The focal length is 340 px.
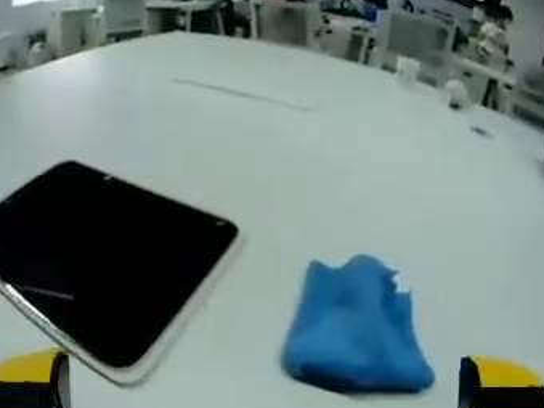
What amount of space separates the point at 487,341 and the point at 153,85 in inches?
25.22

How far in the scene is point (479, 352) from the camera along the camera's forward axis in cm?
20.7

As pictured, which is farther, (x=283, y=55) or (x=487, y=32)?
(x=487, y=32)

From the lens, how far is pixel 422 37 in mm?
1859

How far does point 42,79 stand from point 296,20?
6.100 ft

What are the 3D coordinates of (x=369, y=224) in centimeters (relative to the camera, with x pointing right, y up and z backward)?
(9.6, -1.9, -32.1)

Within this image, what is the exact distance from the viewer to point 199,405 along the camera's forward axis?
16.1cm

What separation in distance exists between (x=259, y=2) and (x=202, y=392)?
2.412m

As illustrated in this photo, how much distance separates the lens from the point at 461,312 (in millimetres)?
241

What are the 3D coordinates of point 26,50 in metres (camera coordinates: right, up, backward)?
(-3.427, 2.202, -3.482)

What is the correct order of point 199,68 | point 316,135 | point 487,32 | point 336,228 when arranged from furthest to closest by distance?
point 487,32
point 199,68
point 316,135
point 336,228

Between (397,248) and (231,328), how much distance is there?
0.172 m

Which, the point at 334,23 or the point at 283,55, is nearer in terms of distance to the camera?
the point at 283,55

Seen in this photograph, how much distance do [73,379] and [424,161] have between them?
496mm

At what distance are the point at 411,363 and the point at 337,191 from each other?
0.702ft

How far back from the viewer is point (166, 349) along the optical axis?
0.608 ft

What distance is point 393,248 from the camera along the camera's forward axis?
296mm

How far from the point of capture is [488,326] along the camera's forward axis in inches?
9.01

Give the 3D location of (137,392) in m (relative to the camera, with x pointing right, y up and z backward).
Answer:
(-0.075, -0.107, -0.159)

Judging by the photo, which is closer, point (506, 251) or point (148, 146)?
point (506, 251)

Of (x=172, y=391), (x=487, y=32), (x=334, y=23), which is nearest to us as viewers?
(x=172, y=391)

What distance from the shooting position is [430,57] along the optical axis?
1.920 meters

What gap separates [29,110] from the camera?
0.459 meters
